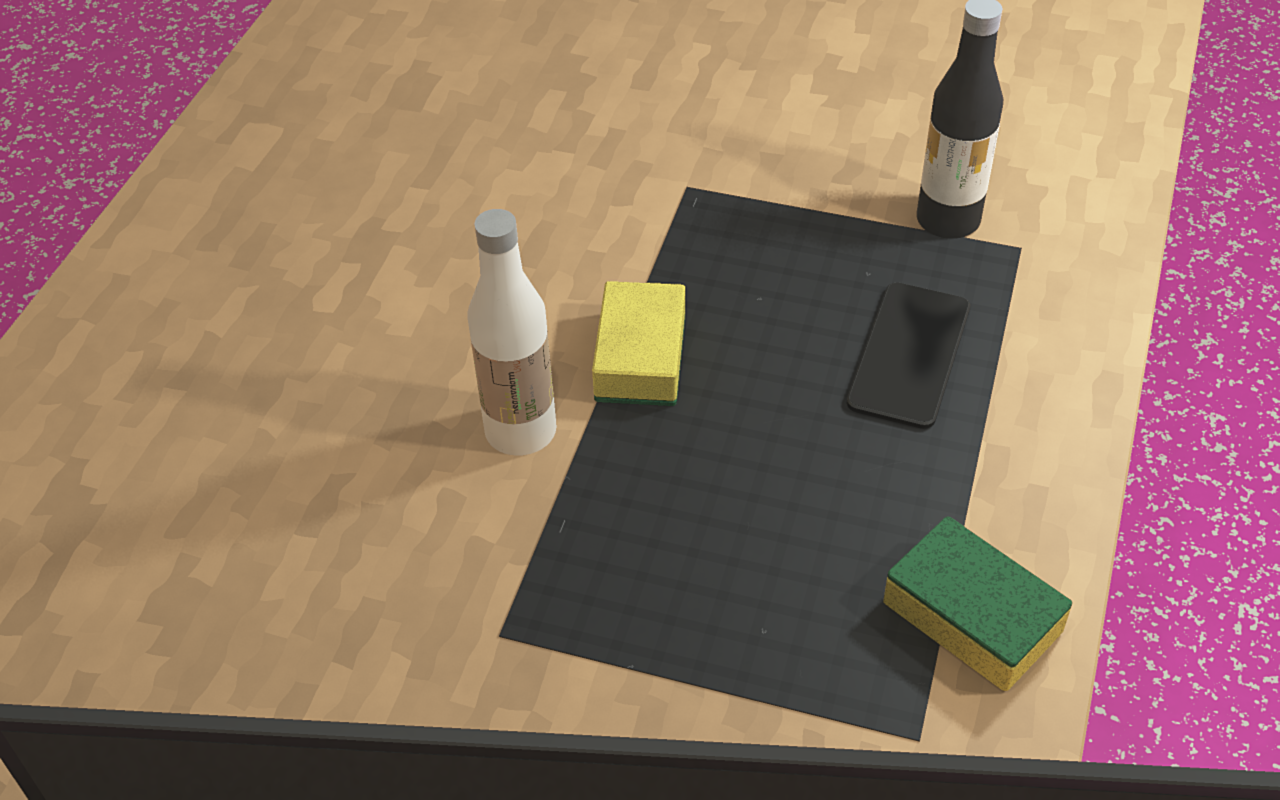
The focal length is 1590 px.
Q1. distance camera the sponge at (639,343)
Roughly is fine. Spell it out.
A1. one hundred thirty-three centimetres

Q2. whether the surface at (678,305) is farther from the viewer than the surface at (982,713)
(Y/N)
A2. Y

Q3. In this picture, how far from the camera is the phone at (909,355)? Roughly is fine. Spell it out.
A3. one hundred thirty-six centimetres

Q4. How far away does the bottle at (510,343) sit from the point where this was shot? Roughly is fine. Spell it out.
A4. one hundred twenty centimetres

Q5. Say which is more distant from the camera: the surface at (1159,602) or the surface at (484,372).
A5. the surface at (1159,602)

